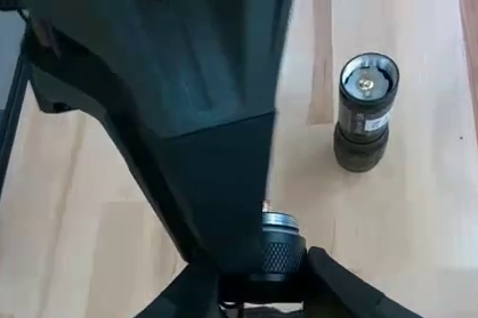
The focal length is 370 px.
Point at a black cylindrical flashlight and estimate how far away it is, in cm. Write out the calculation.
Location: (370, 73)
Endpoints: (339, 107), (389, 117)
Size in pixels = √((389 - 339)² + (117 - 107)²) = 51 px
Physical size ≈ 2.7 cm
Distance from the camera = focal length · physical size / size in pixels = 370 · 2.7 / 51 = 19.6 cm
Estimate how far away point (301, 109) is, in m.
0.28
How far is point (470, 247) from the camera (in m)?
0.23
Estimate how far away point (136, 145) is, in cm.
9.5
